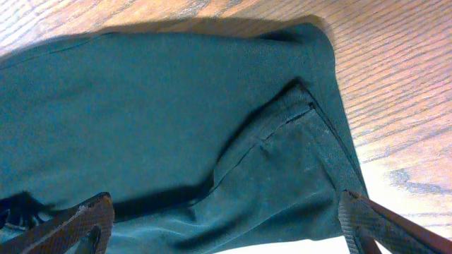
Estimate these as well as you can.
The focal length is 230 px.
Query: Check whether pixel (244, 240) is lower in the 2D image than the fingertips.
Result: Yes
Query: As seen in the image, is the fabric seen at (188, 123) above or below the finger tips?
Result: Above
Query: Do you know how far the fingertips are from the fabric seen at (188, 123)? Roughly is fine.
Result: Roughly 14 cm
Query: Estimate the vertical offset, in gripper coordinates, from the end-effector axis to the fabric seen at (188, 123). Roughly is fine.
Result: 2 cm down
